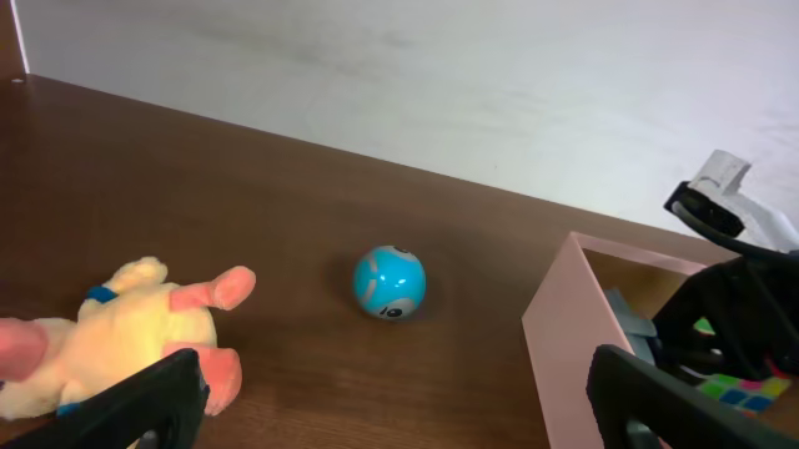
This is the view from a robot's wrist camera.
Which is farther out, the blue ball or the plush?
blue ball
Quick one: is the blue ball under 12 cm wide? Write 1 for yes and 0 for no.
1
